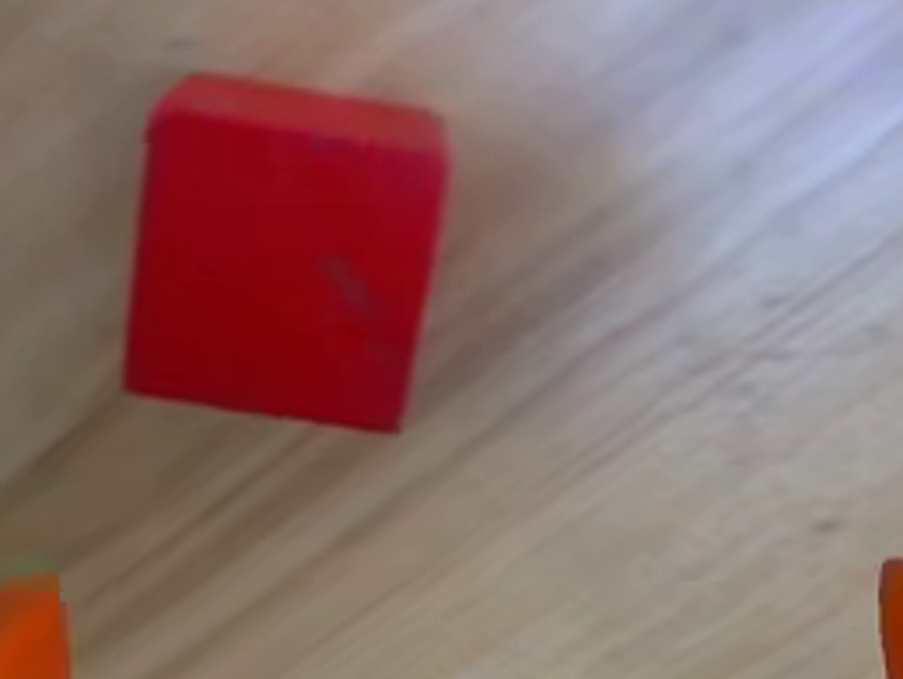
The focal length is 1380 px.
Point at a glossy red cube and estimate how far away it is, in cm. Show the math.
Location: (292, 250)
Endpoints: (139, 227), (433, 276)
Apparent size = √((433 - 139)² + (276 - 227)²) = 298 px
Real size ≈ 3.9 cm
Distance = focal length · real size / apparent size = 1380 · 3.9 / 298 = 18.1 cm
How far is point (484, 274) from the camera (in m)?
0.23
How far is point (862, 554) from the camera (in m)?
0.25
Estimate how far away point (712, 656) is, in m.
0.26
